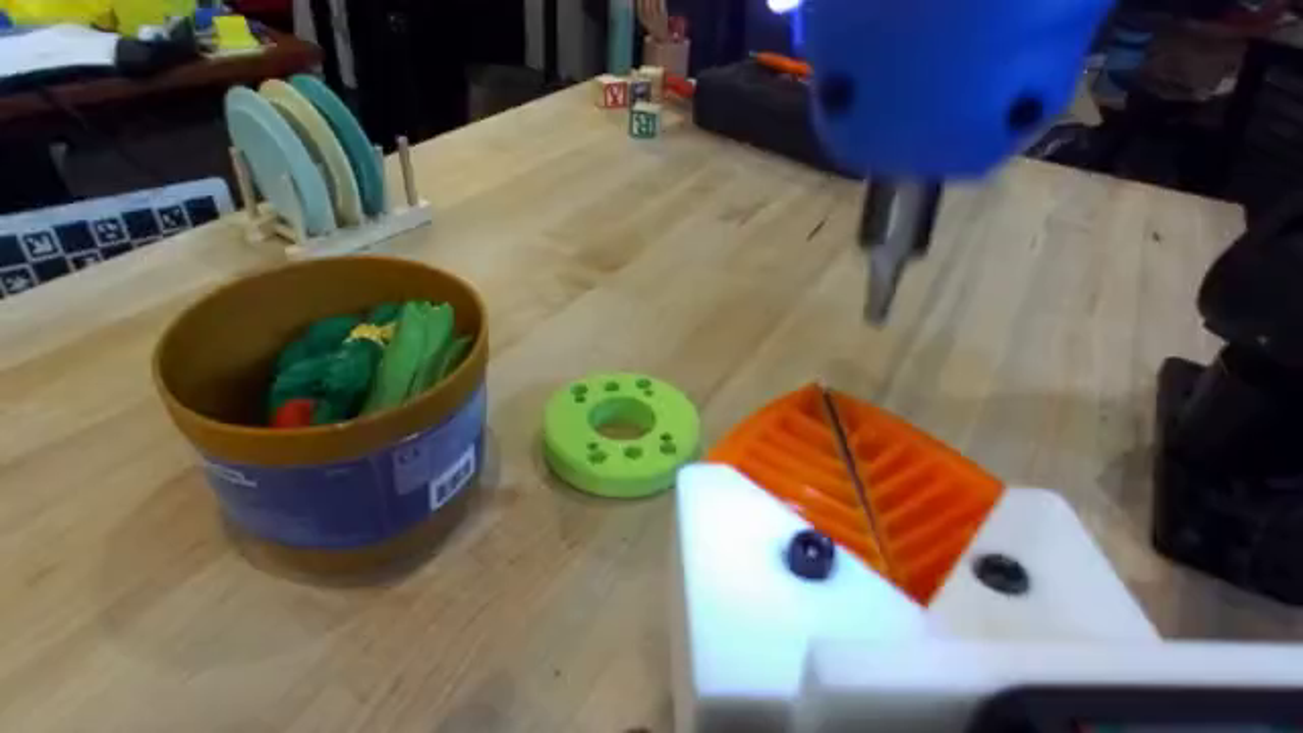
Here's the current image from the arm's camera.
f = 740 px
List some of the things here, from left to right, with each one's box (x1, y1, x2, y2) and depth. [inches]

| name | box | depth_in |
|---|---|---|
| checkered marker board | [0, 177, 234, 299] | 50.4 |
| brown pot | [155, 257, 489, 574] | 12.0 |
| yellow sticky note | [214, 14, 261, 51] | 55.0 |
| green toy vegetable | [362, 301, 434, 413] | 12.9 |
| green toy vegetable | [407, 303, 454, 399] | 13.6 |
| green plastic ring | [544, 373, 700, 499] | 16.6 |
| wooden letter block | [597, 75, 631, 108] | 35.7 |
| wooden letter block | [629, 102, 662, 138] | 32.4 |

